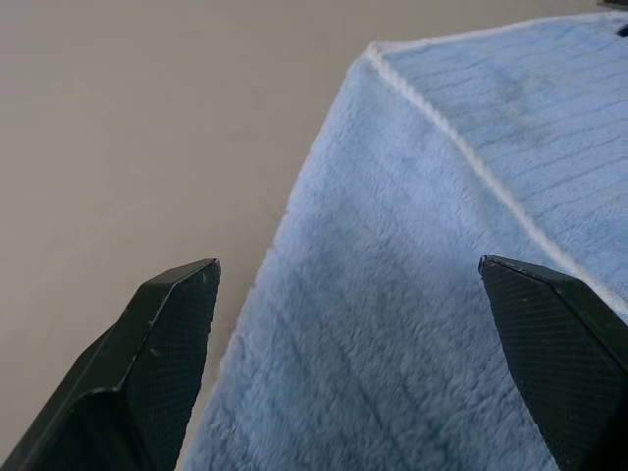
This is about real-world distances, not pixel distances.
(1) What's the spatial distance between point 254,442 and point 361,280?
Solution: 0.054 m
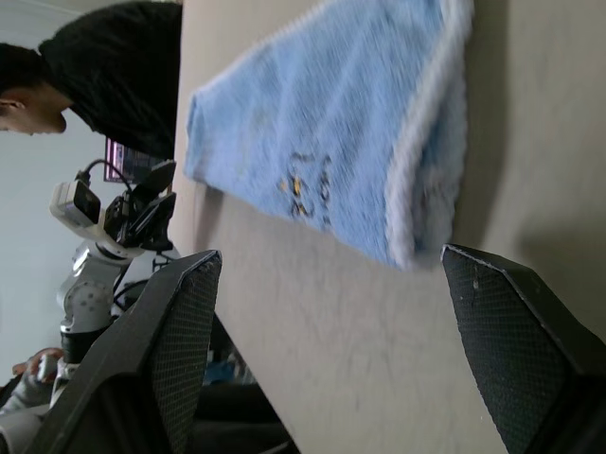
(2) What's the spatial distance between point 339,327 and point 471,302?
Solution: 0.100 m
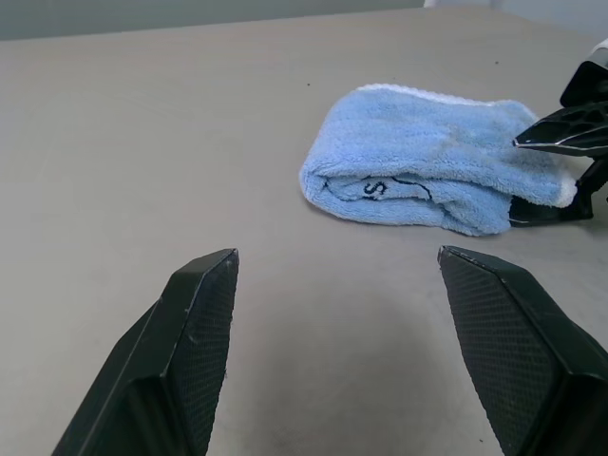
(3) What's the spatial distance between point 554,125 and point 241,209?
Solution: 0.190 m
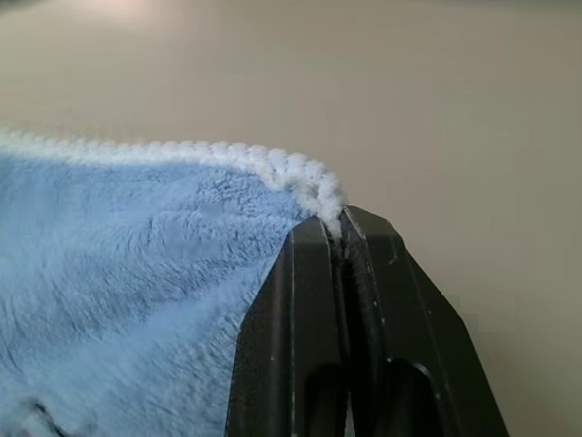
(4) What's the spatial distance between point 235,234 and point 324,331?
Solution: 0.050 m
